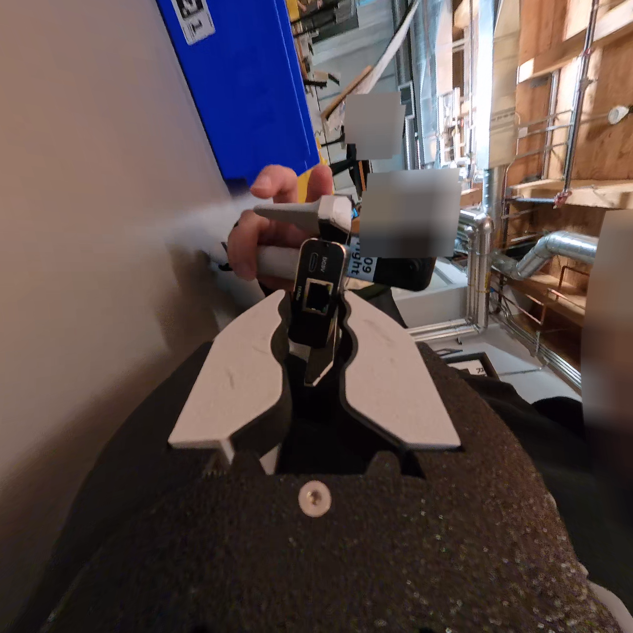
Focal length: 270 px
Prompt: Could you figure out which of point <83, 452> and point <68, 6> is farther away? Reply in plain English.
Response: I'd go with point <68, 6>.

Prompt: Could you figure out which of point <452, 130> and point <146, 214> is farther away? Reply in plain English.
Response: I'd go with point <452, 130>.

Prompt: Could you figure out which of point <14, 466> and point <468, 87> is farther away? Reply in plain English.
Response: I'd go with point <468, 87>.

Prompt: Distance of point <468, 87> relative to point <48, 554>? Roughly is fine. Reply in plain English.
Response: Approximately 563 cm.

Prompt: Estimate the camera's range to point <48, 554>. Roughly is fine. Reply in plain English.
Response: That's 9 cm.

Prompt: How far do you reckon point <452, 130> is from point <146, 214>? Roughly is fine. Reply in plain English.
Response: Best guess: 579 cm.

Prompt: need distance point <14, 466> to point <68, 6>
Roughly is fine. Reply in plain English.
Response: About 23 cm apart.

